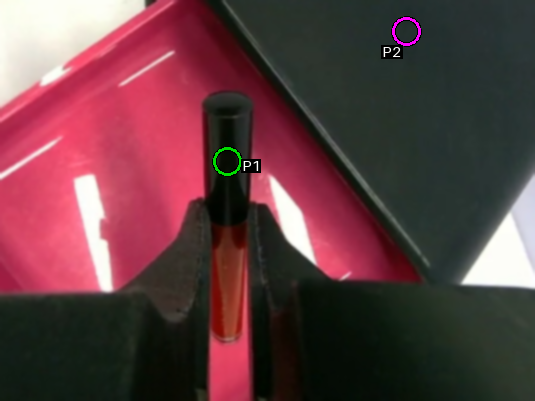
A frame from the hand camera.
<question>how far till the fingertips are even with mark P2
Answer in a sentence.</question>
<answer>The remaining forward travel before the fingers are even with mark P2 is 0.094 metres.</answer>
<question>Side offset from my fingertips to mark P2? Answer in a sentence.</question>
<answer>The sideways correction needed to align the end effector with mark P2 is 0.080 metres right.</answer>
